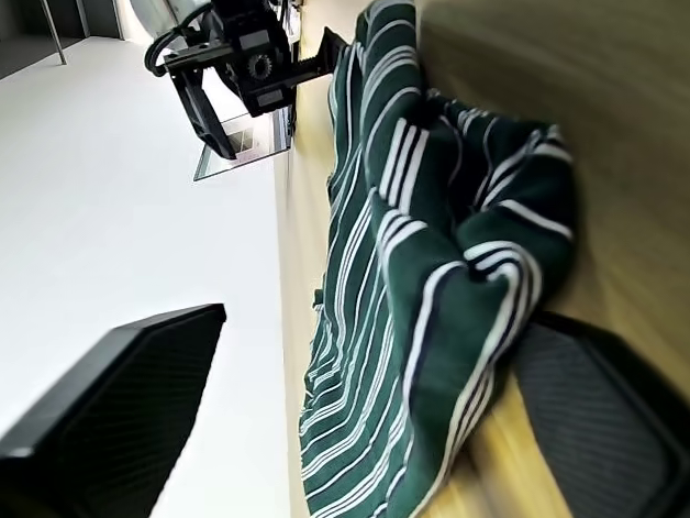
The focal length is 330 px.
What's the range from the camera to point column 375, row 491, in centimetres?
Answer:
16.6cm
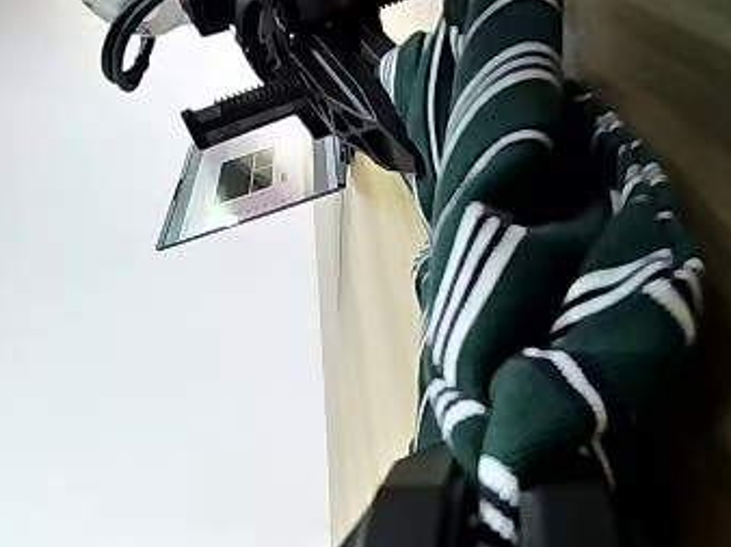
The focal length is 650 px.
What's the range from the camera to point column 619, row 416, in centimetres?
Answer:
7.9cm
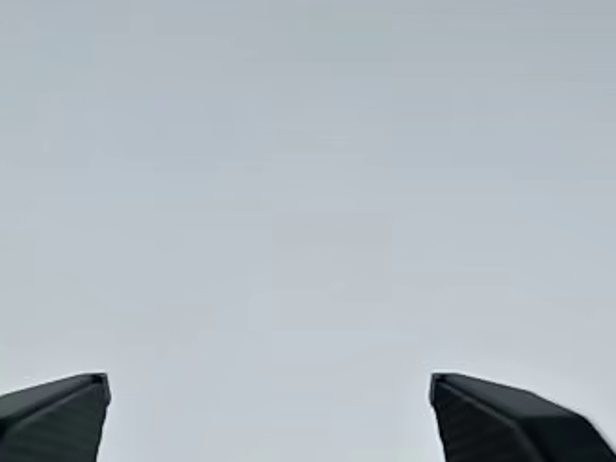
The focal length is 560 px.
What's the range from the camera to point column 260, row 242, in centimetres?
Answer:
73.7cm
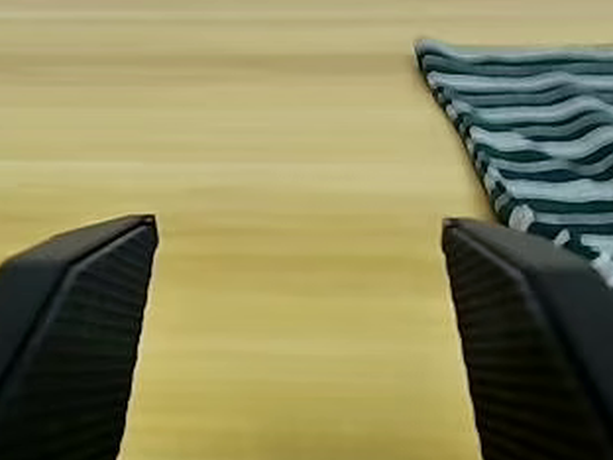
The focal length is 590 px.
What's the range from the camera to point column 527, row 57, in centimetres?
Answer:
35.8cm
